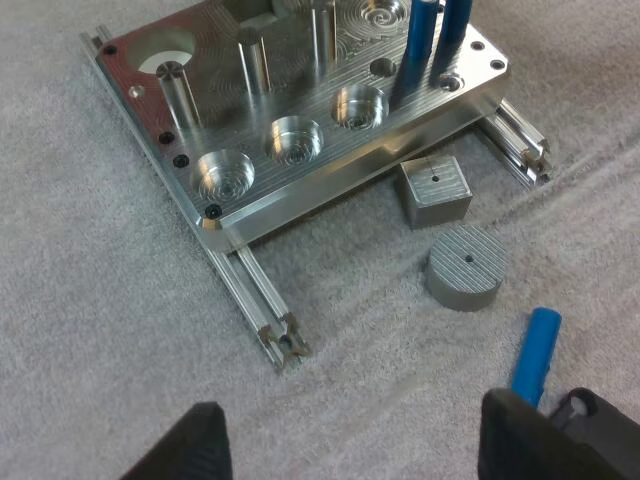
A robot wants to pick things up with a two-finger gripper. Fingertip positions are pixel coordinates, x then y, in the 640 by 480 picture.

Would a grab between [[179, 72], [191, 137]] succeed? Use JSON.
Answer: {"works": true}

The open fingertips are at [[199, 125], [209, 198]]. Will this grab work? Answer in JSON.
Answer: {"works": false, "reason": "misses"}

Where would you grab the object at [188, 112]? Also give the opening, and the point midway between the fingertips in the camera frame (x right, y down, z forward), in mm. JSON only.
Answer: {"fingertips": [[151, 113], [210, 96]], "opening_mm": 39, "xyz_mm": [-98, -94, 395]}

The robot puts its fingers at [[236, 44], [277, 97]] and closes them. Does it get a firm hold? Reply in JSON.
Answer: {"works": true}

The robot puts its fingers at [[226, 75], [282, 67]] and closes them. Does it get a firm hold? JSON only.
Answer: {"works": true}

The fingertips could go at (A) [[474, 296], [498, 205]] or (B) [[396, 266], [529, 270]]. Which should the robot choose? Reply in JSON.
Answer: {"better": "B", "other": "finger_hits_object"}

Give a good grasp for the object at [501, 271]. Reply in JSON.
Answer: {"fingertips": [[412, 255], [514, 292]]}

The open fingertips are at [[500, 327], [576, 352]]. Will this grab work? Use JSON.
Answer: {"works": true}

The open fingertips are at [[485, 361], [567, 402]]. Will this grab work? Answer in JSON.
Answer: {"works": false, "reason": "blocked"}

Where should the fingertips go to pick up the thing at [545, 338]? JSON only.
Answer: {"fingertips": [[501, 343], [566, 368]]}

